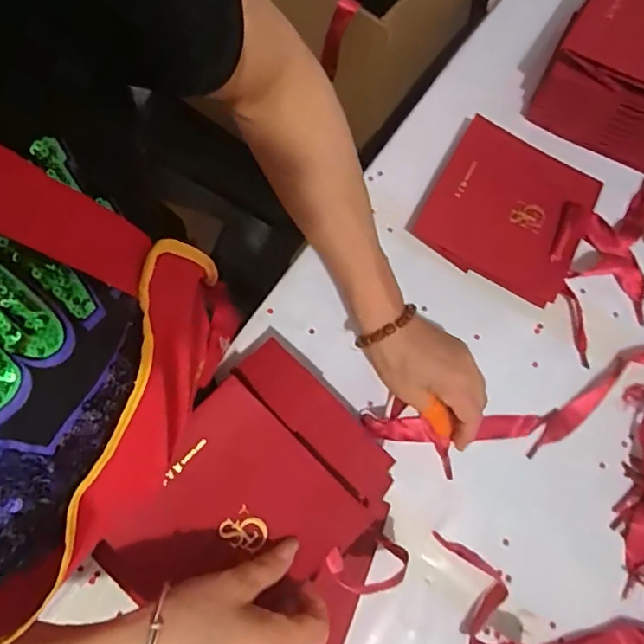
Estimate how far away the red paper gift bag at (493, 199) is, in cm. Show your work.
Edge pixels: (436, 174), (575, 251)
Actual size ≈ 14.6 cm
Size in pixels = sqrt((575 - 436)^2 + (251 - 174)^2) = 159 px
Focal length ≈ 520 px
Distance = focal length * actual size / size in pixels = 520 * 14.6 / 159 = 47.7 cm
